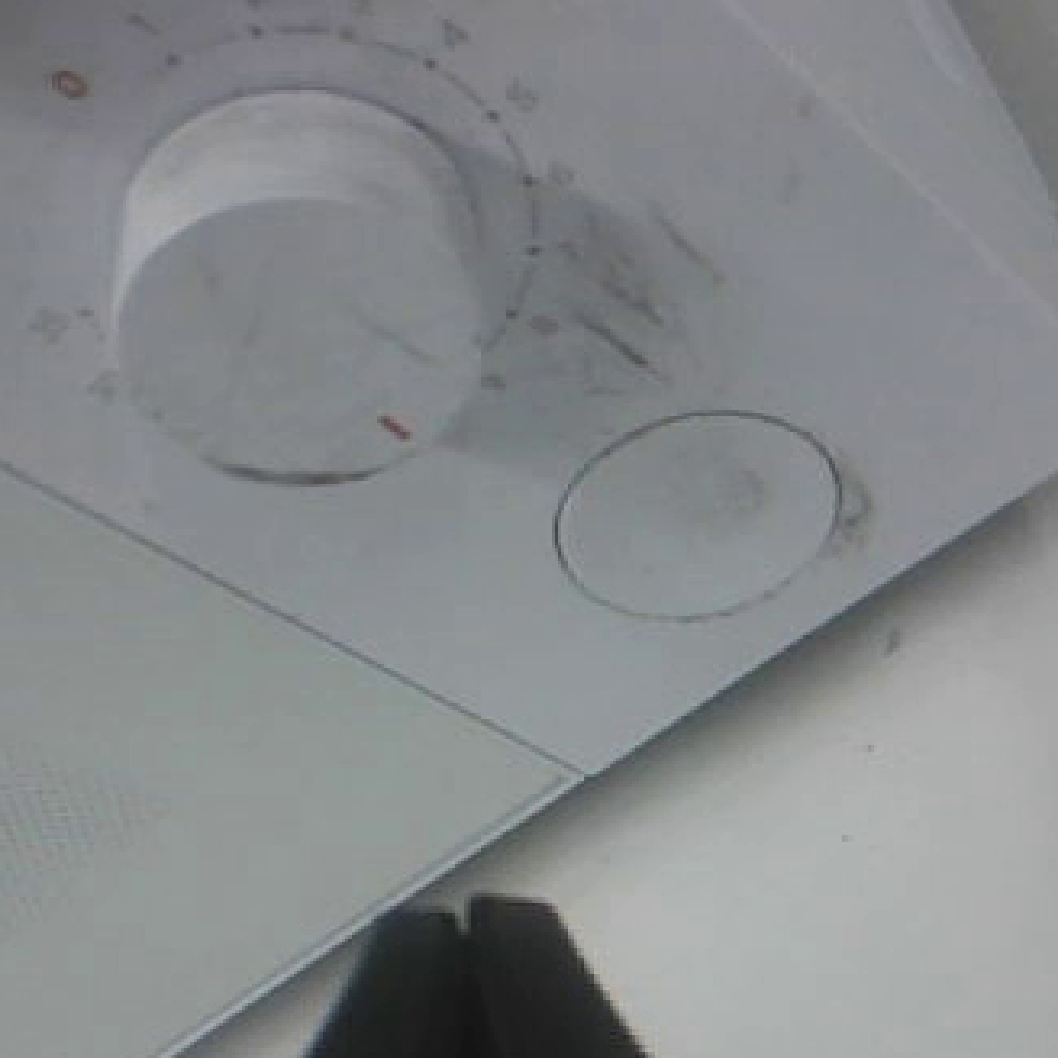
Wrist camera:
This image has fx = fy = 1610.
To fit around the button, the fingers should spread 0.035 m.
